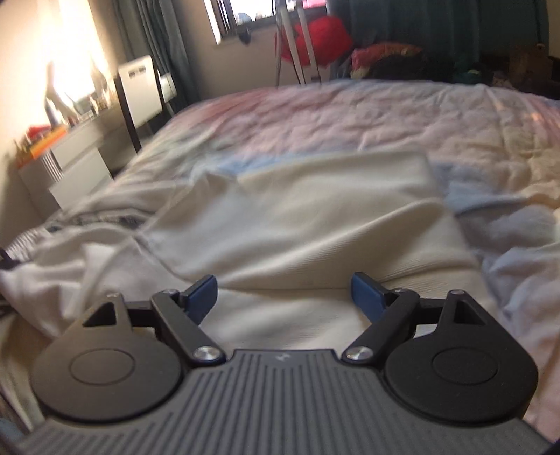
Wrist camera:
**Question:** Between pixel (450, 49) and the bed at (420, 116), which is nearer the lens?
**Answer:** The bed at (420, 116), by the look of it.

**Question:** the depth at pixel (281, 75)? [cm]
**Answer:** Somewhere near 157.5 centimeters.

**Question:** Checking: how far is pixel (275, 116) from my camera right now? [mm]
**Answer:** Pixel (275, 116) sits about 490 millimeters away.

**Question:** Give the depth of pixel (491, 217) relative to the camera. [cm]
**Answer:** It's roughly 19.4 centimeters from the lens.

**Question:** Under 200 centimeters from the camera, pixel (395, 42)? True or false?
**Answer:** true

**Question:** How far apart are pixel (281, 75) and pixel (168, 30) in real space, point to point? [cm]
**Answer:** Roughly 97.4 centimeters in a straight line.

